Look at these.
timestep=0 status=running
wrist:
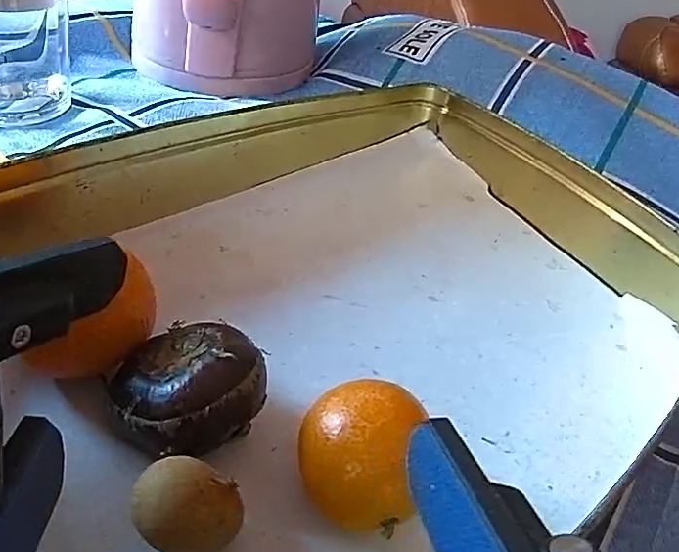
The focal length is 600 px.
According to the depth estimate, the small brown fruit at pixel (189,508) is 12.3 cm from the camera.
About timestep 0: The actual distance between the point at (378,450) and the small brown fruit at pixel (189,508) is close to 4.7 cm.
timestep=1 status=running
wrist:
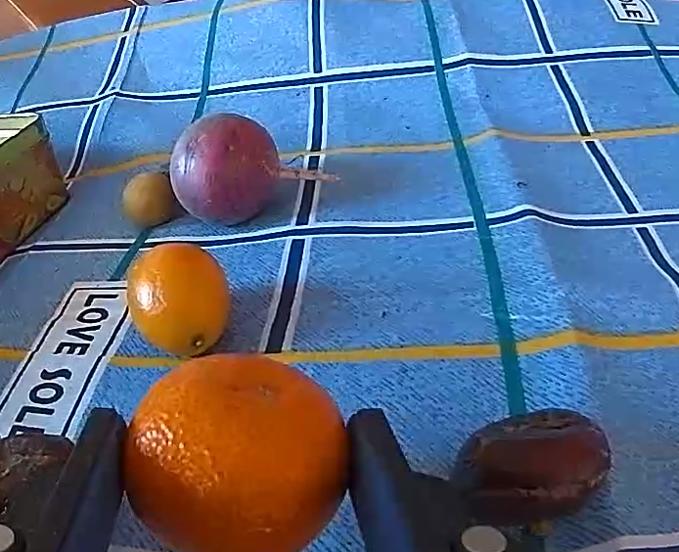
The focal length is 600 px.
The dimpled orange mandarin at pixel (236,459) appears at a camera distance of 9.8 cm.
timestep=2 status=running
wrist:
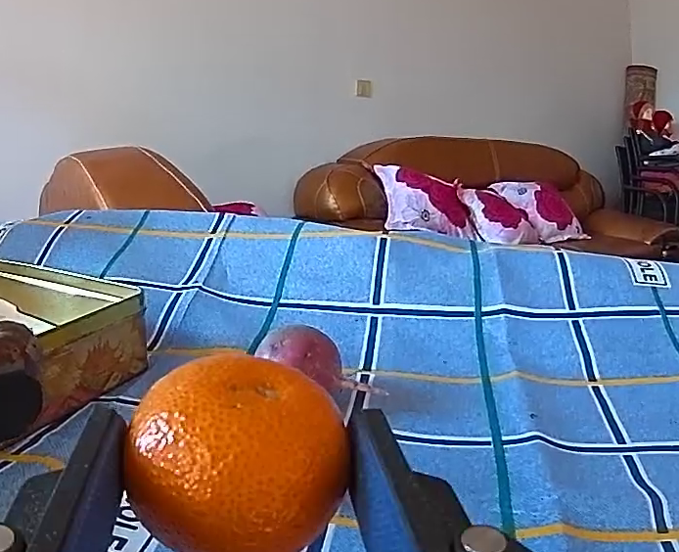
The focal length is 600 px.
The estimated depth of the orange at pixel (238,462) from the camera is 9.9 cm.
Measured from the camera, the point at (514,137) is 358.4 cm away.
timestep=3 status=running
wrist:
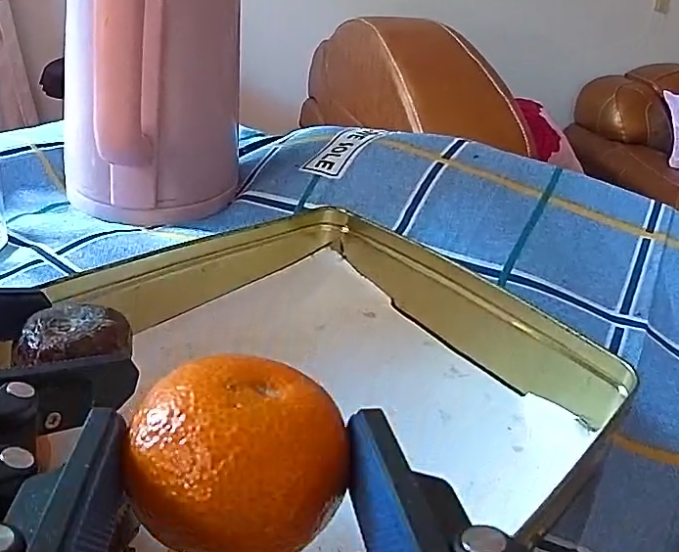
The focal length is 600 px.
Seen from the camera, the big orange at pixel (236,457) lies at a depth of 9.9 cm.
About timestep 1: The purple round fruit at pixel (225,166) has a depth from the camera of 24.9 cm.
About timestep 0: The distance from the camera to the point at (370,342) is 21.3 cm.
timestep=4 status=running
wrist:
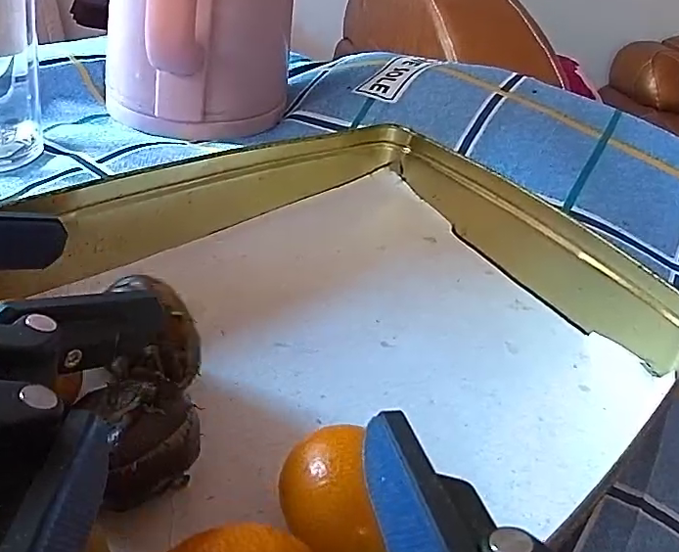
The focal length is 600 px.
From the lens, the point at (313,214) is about 29.4 cm away.
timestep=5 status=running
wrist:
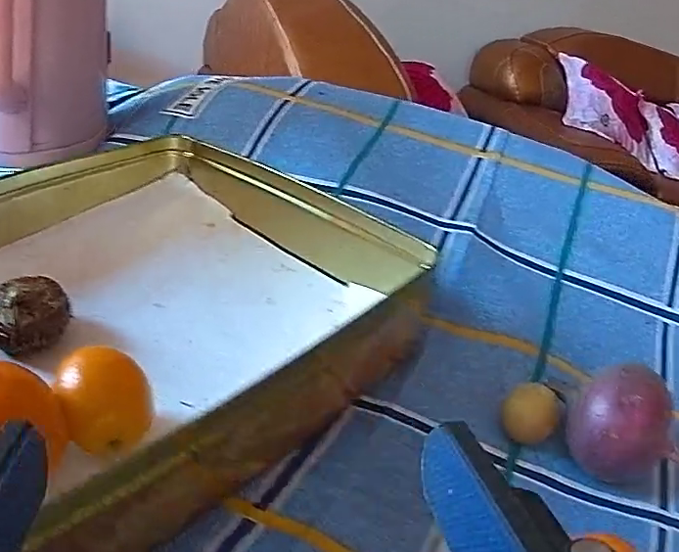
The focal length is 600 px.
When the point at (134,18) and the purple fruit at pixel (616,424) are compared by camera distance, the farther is the point at (134,18).
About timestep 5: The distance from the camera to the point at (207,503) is 19.0 cm.
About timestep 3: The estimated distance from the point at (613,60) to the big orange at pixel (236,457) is 286.3 cm.
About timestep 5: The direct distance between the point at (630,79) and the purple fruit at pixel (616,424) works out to 281.9 cm.
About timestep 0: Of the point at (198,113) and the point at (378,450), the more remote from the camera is the point at (198,113).
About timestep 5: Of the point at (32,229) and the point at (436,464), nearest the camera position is the point at (436,464).
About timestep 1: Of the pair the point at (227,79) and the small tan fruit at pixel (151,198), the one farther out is the point at (227,79).
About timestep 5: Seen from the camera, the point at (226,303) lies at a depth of 29.5 cm.
